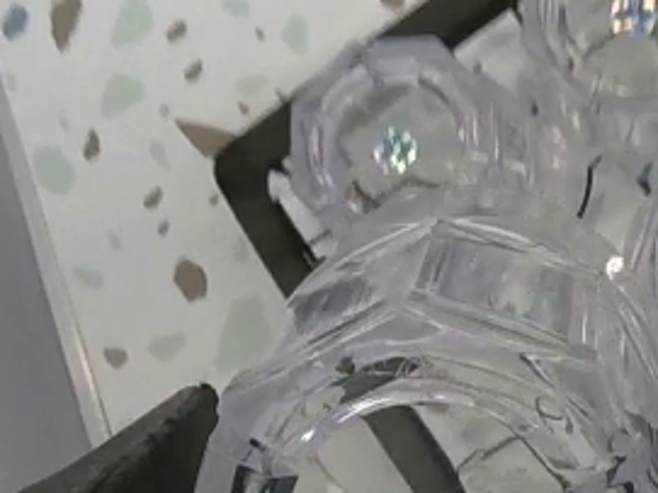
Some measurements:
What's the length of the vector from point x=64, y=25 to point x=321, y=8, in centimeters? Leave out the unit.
12.2
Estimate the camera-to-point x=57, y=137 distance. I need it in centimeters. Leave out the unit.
45.3
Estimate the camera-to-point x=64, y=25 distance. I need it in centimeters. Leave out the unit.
45.5
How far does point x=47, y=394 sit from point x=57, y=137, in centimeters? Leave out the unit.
11.8
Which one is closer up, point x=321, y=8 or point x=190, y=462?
point x=190, y=462
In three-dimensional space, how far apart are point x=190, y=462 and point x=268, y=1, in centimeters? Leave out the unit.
31.8
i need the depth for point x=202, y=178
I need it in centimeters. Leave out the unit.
42.8
